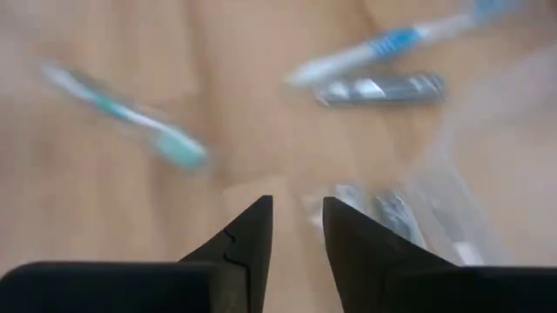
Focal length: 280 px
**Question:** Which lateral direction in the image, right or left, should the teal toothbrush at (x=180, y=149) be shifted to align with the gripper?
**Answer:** Right

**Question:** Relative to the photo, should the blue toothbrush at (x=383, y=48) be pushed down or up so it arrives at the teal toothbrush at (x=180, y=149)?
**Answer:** Down

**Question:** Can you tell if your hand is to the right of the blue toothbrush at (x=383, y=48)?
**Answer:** Nope

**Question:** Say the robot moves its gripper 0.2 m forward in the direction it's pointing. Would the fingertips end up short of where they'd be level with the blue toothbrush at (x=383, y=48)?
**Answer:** Nope

